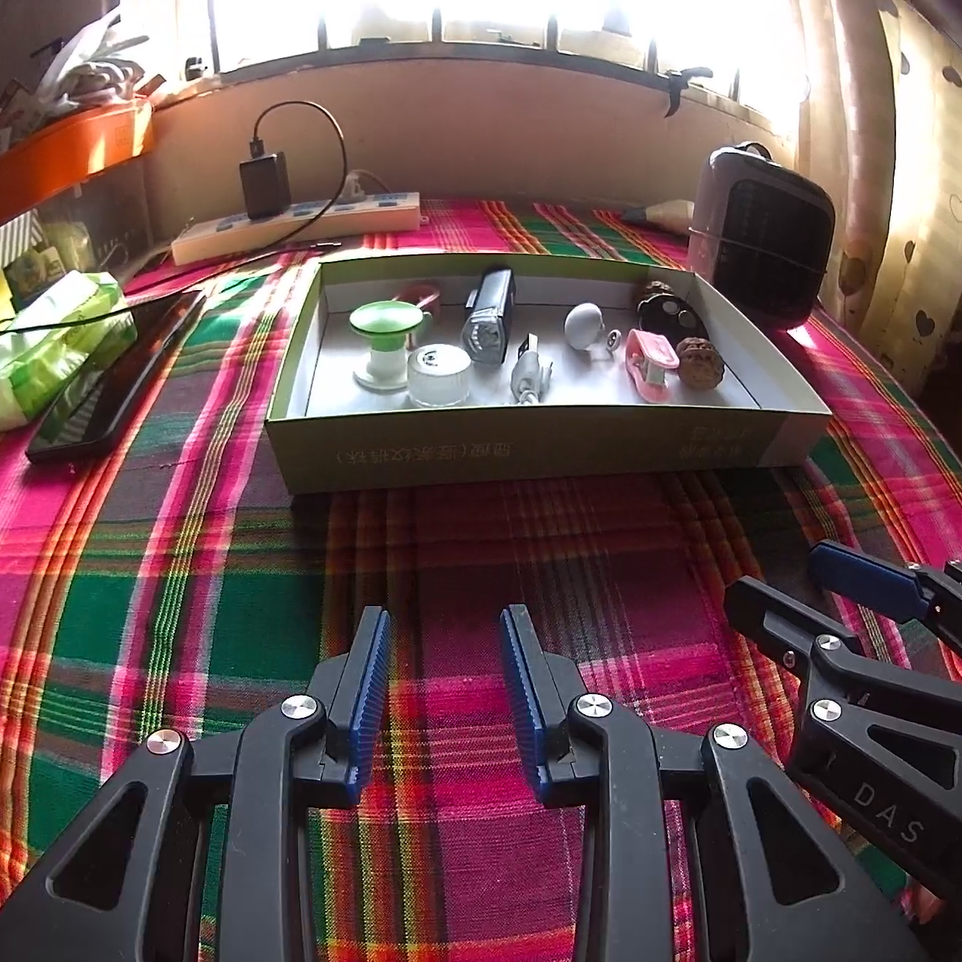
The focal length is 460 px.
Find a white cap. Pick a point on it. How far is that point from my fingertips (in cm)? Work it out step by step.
Where the fingertips would meet: pixel (443, 621), depth: about 13.1 cm
White cap: pixel (437, 368), depth: about 18.3 cm
Ahead = object depth - fingertip depth = 18.3 - 13.1 = 5.2 cm
Right of the fingertips: about -0.2 cm
Down from the fingertips: about -9.0 cm
Total distance = sqrt(ahead^2 + right^2 + down^2) = sqrt(5.2^2 + (-0.2)^2 + (-9.0)^2) = 10.4 cm
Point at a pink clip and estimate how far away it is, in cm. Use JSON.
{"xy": [651, 355], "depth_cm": 19.0}
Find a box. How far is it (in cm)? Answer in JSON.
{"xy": [339, 436], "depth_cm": 14.3}
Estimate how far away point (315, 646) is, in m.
0.130
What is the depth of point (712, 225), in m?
0.234
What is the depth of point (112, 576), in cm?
14.2
